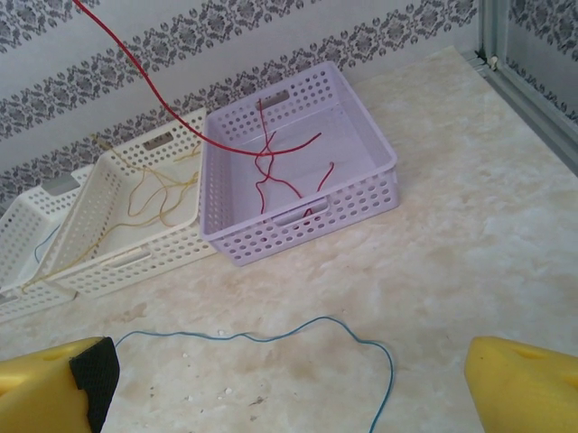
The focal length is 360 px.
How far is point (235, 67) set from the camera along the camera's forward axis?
68.7 centimetres

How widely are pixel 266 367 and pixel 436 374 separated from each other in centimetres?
17.0

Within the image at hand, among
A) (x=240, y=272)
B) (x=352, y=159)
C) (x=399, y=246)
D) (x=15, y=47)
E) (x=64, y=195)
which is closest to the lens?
(x=399, y=246)

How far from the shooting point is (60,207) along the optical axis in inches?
30.86

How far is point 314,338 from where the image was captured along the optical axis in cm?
38.3

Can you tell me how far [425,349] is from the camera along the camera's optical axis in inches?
13.13

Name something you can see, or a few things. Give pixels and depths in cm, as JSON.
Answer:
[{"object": "lilac basket", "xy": [343, 203], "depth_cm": 42.8}, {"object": "tabletop", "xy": [470, 253], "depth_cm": 38.0}]

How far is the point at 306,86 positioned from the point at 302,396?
1.700 feet

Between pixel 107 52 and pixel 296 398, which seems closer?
pixel 296 398

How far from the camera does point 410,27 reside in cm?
64.2

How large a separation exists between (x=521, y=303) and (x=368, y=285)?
14.6 centimetres

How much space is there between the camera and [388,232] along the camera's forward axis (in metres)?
0.439

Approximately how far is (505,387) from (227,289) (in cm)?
42.3

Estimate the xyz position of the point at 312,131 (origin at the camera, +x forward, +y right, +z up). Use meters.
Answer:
(0.646, 0.043, 0.162)

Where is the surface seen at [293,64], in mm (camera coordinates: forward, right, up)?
(685, 9, 302)

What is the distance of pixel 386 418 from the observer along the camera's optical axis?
30.8cm

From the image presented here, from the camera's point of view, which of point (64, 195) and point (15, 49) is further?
point (64, 195)

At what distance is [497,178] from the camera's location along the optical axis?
432 millimetres
